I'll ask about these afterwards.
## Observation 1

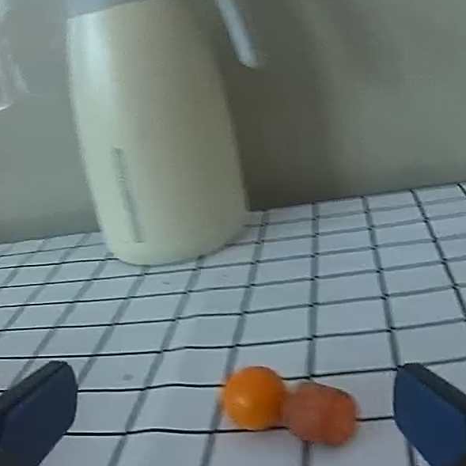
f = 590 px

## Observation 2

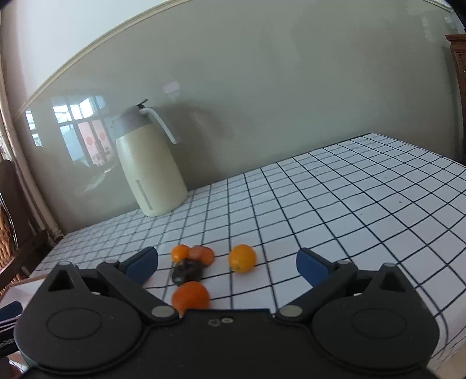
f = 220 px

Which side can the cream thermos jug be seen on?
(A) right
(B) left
(B) left
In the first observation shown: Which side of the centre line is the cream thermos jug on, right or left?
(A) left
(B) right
(A) left
